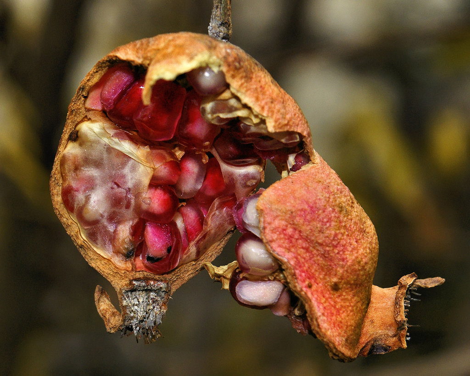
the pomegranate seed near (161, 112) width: 0.008 meters
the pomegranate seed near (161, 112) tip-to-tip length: 0.013 meters
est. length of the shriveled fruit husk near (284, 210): 0.085 meters
